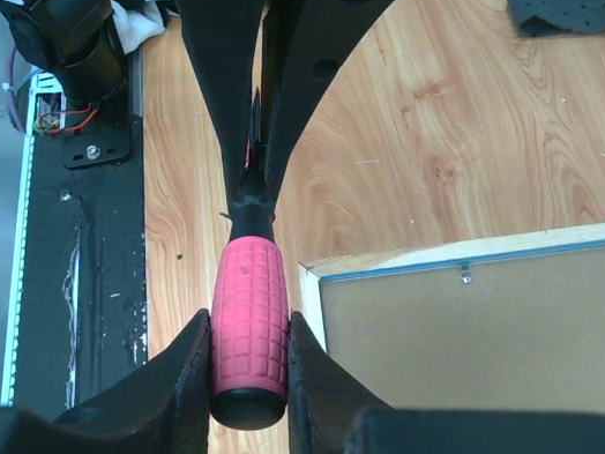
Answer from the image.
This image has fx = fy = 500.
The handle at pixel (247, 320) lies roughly 2.0 cm from the fingertips.
